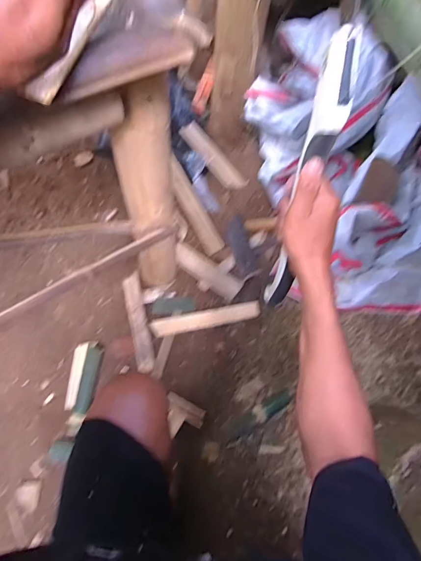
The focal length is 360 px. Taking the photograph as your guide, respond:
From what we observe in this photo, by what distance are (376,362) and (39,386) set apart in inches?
31.71

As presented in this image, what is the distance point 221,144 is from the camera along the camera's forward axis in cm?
106.9

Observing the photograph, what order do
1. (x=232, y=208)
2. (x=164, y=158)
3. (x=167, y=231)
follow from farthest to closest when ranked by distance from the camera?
(x=232, y=208)
(x=167, y=231)
(x=164, y=158)

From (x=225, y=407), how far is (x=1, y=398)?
532 mm

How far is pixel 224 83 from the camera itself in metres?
0.90

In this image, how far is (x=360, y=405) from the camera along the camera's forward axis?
37.6 cm

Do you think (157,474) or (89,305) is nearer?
(157,474)

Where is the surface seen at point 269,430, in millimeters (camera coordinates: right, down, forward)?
(134, 339, 804)

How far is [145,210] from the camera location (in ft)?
1.95

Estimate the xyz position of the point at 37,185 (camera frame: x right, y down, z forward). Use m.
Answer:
(-0.505, -0.278, 1.034)

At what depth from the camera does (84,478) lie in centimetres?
52.9

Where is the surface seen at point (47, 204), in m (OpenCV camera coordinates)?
(-0.465, -0.218, 1.013)

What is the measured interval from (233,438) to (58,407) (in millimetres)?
408

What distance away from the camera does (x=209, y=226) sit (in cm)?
99.0

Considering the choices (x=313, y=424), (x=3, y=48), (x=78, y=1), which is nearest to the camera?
(x=3, y=48)

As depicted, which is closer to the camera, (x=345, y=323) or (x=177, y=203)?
(x=345, y=323)

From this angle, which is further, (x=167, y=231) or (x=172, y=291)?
(x=172, y=291)

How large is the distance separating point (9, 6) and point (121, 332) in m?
0.75

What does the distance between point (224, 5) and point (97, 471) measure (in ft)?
3.13

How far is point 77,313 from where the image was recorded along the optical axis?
0.90 m

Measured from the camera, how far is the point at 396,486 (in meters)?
0.57

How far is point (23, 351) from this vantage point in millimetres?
865

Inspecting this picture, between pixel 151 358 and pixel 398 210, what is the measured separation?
2.337 feet
